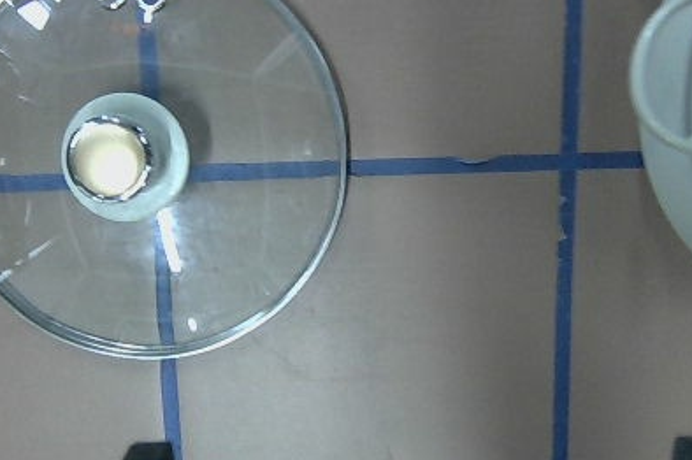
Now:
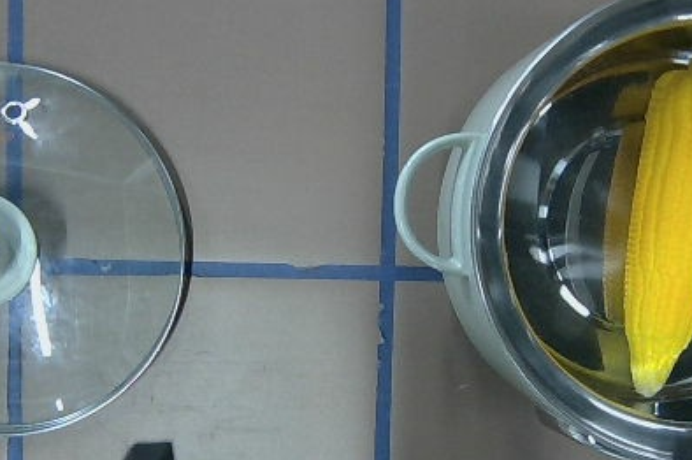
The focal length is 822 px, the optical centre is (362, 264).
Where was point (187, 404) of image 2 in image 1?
[351, 315]
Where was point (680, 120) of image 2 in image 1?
out of view
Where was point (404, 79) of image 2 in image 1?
out of view
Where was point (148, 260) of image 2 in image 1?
[303, 161]
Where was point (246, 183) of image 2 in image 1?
[408, 68]
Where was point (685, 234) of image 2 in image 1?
out of view
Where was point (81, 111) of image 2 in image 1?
out of view
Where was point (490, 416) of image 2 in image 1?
[681, 314]
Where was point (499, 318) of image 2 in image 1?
out of view
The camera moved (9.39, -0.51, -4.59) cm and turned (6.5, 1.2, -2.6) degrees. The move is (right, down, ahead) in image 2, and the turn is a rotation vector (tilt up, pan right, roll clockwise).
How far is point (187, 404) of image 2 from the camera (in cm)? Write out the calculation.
Same point in image 1: (351, 315)
Lens distortion: small
Without the rotation = (351, 315) rotated by (-6.5, -1.2, 2.6) degrees = (329, 409)
Shift in x = 329 - 187 = 142 px
Pixels from centre = 329 - 362 = -33 px
Depth = (focal length × move right - pixels from centre × move ahead) / shift = (822 × 9.39 - (-33) × (-4.59)) / 142 = (7718.58 - 151.47) / 142 = 7567.11 / 142 = 53.3 cm
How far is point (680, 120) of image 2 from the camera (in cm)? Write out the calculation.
Same point in image 1: out of view, so can't triangulate
Depth ≈ 43.7 cm
